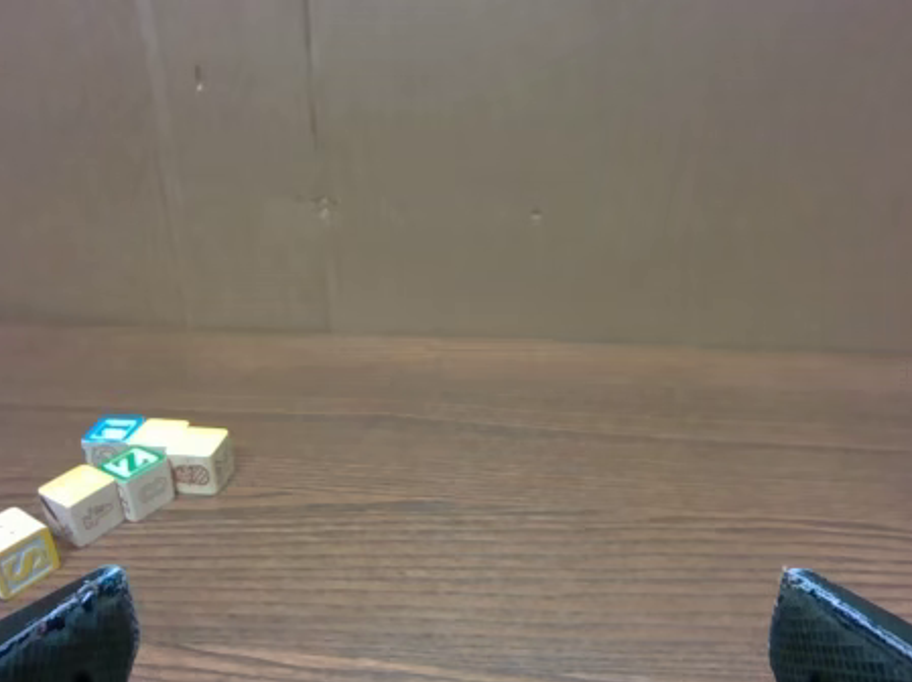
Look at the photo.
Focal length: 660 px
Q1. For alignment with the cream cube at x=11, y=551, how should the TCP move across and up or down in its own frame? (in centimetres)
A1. Left: 22 cm; down: 15 cm

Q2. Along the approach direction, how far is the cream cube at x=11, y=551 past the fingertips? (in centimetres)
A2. Around 19 cm

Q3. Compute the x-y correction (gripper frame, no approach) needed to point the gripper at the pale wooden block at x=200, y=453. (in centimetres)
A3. Left: 15 cm; down: 15 cm

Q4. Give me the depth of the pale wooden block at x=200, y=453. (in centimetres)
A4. Around 40 cm

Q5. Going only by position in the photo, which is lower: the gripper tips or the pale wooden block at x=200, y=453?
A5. The gripper tips

